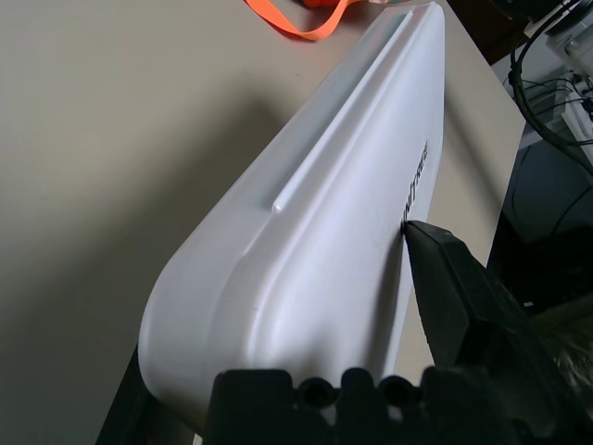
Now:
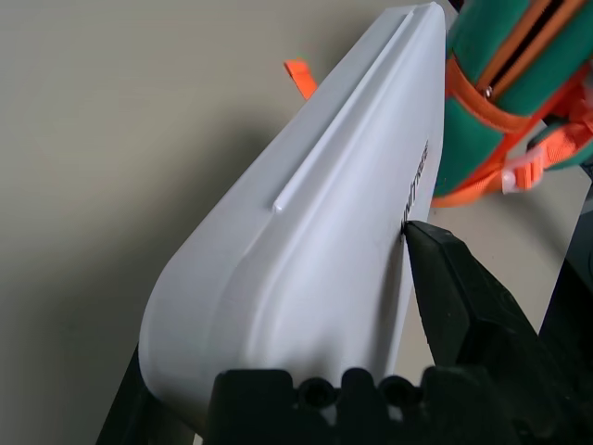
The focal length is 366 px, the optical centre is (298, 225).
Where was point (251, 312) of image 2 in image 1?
moved
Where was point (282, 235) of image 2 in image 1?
moved
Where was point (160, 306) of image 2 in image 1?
on the gripper
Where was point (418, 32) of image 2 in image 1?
moved
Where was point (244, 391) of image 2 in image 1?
on the gripper
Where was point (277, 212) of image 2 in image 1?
moved
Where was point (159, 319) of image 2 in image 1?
on the gripper
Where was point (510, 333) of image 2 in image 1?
on the gripper
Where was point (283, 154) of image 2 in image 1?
moved
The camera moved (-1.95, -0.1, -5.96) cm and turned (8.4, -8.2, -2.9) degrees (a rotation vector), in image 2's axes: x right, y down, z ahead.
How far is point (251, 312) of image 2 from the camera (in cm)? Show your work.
Same point in image 1: it moved, so can't triangulate
Depth by eye ≈ 6.3 cm
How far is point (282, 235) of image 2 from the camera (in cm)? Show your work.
Same point in image 1: it moved, so can't triangulate
Depth by eye ≈ 7.3 cm
